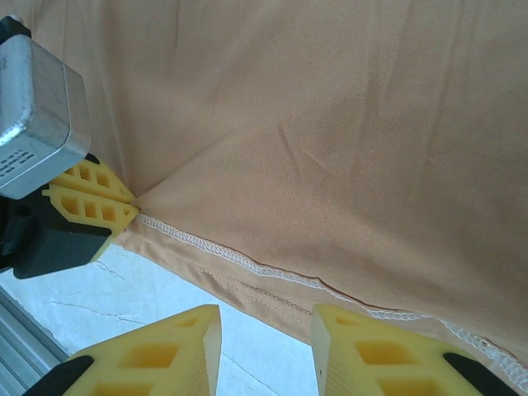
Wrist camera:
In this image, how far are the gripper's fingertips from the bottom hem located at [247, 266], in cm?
8.5 cm
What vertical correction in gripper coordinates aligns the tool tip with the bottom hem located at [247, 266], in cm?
3.9 cm down
